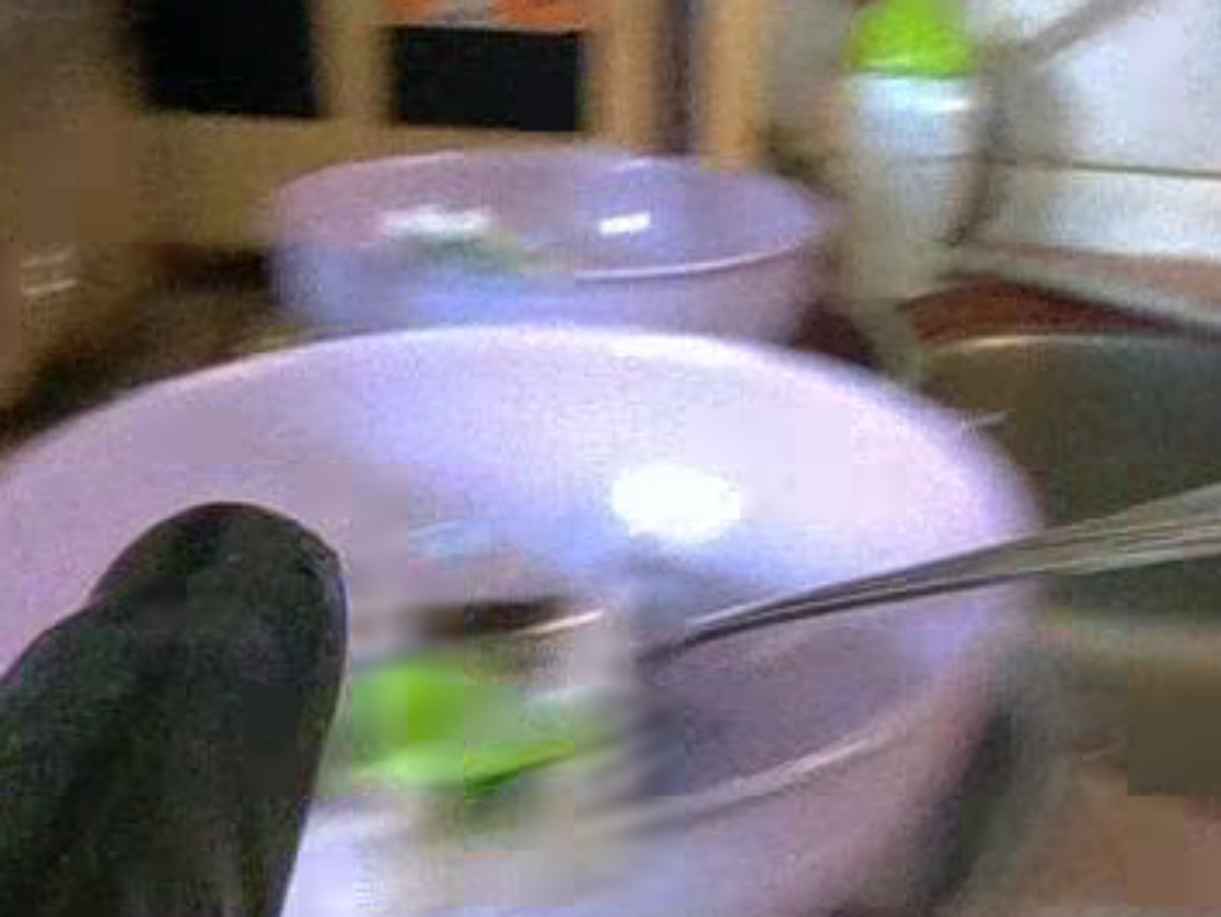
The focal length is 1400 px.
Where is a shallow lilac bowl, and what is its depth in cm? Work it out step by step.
Location: (351, 278)
Edge pixels: (278, 237), (821, 246)
Size in the image = √((821 − 278)² + (246 − 237)²) = 543 px
True size ≈ 13.3 cm
Distance from the camera = focal length × true size / size in the image = 1400 × 13.3 / 543 = 34.3 cm
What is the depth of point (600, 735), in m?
0.15
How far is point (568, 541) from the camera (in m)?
0.26
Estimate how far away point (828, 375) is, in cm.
24.9
